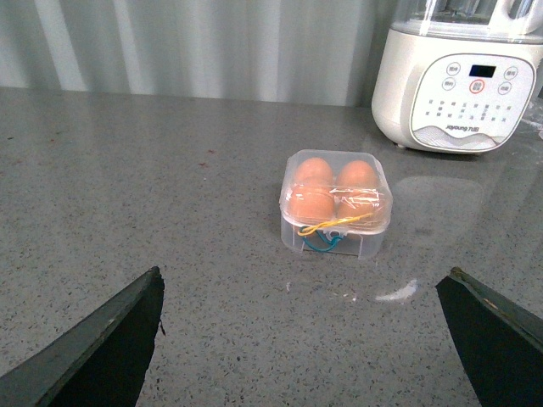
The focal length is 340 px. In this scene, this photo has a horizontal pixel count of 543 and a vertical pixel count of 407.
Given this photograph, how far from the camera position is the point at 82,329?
7.1 cm

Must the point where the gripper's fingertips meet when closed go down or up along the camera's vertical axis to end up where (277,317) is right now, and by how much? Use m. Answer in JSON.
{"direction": "down", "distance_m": 0.059}

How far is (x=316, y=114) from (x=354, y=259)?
452mm

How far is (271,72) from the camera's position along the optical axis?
0.722 metres

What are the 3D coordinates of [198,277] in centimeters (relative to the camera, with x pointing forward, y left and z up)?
(28.1, 6.0, -5.7)

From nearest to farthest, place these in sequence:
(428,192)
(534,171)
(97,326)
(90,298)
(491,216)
1. (97,326)
2. (90,298)
3. (491,216)
4. (428,192)
5. (534,171)

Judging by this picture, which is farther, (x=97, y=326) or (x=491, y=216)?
(x=491, y=216)

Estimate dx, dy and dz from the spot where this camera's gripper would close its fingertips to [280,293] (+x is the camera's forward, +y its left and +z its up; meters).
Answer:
(0.168, 0.001, -0.046)

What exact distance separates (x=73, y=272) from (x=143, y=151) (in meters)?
0.255

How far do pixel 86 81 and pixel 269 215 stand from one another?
2.105 ft

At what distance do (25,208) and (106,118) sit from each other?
12.21 inches

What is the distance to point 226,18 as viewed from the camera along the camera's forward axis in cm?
67.3

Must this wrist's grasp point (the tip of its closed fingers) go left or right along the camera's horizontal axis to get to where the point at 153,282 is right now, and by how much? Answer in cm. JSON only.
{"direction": "left", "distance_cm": 4.1}

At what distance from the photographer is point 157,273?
9.5cm

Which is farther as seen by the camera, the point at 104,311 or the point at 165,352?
the point at 165,352

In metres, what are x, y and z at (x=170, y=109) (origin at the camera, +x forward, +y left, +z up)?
(0.676, 0.200, 0.198)

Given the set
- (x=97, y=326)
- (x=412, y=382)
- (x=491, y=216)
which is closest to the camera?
(x=97, y=326)

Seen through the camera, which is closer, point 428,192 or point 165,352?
point 165,352

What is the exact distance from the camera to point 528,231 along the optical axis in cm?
36.0

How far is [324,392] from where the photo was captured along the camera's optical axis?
204mm

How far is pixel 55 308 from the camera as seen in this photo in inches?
9.77

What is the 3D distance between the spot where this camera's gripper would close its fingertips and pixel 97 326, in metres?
0.055

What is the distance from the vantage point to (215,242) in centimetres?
32.1

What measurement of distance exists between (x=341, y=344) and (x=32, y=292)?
23.6 cm

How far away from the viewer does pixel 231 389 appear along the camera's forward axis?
20.3 cm

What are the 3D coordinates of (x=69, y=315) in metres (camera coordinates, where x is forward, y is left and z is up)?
(0.243, 0.146, -0.078)

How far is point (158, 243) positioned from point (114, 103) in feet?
1.658
